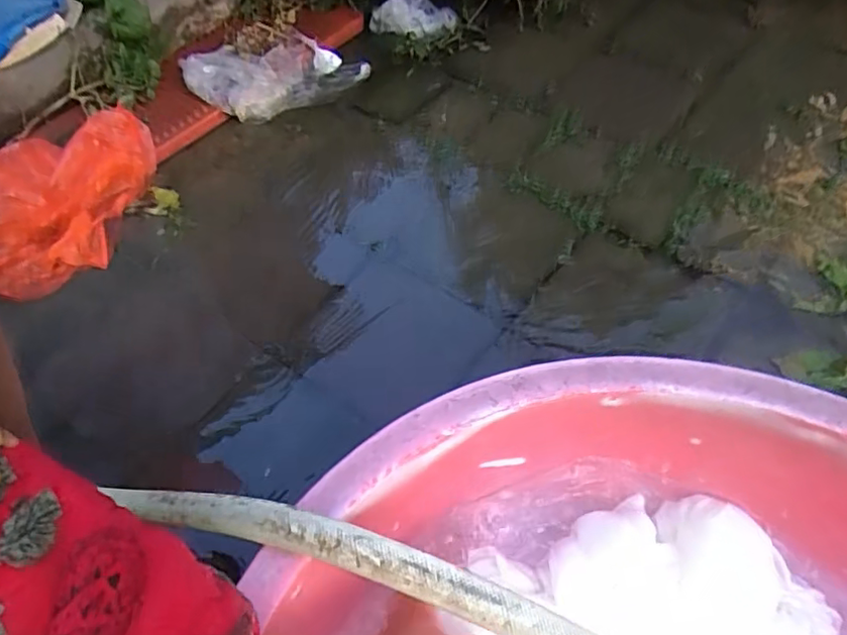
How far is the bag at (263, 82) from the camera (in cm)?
101.6
